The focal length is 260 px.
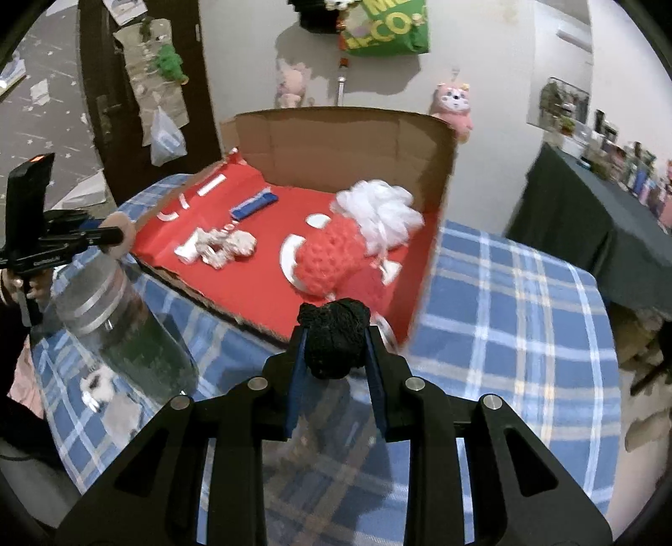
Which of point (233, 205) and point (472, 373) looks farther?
point (233, 205)

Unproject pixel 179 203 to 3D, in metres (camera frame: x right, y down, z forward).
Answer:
(-0.236, -0.099, 0.338)

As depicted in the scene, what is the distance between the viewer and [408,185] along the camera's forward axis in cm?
33.6

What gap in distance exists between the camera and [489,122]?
0.815 meters

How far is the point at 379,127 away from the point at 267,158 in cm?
20.5

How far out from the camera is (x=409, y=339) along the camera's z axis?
0.136 m

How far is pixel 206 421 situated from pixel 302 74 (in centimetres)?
135.4

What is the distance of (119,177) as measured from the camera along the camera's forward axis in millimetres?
940

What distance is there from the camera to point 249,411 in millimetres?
63

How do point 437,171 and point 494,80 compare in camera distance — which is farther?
point 494,80

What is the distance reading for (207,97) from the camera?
1.268 metres

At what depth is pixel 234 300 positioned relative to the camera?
0.818 ft

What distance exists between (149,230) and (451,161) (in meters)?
0.407

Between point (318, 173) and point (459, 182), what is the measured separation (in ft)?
3.090

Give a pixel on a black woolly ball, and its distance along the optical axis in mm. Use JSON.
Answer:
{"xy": [334, 335], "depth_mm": 112}

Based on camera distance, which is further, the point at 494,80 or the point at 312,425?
the point at 494,80

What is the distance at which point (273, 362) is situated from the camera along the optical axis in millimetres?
90

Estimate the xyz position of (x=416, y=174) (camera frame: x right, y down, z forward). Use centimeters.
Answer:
(11.1, -12.6, 32.0)
